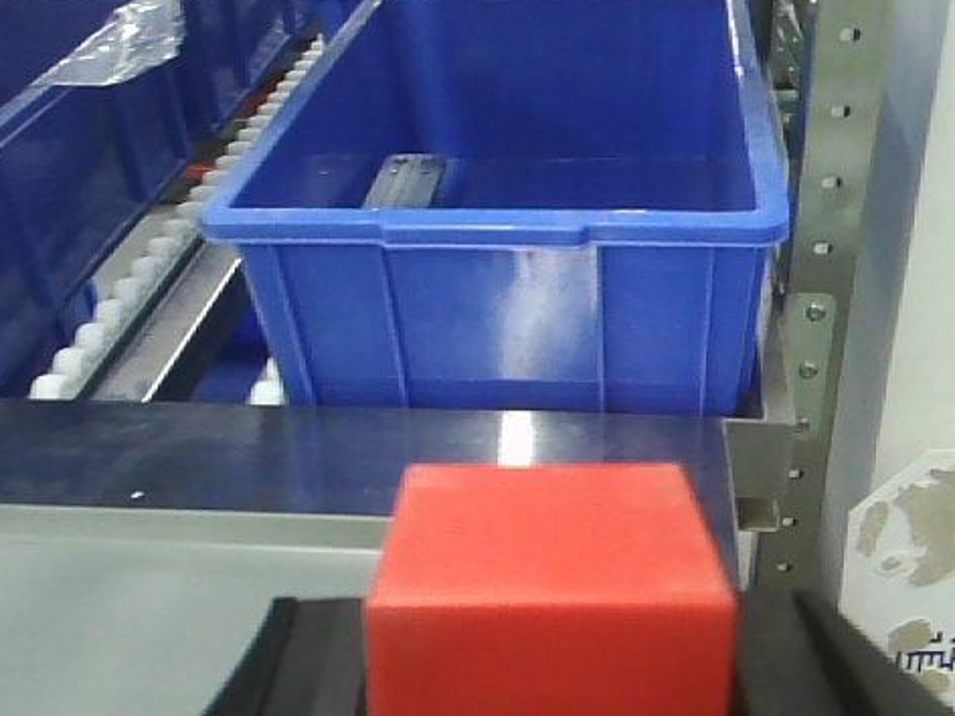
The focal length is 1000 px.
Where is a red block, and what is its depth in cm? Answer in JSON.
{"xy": [547, 680], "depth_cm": 9.2}
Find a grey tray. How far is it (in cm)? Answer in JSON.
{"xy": [35, 625], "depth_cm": 47.5}
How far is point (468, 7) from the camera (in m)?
0.92
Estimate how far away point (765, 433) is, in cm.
62.8
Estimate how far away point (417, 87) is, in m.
0.96
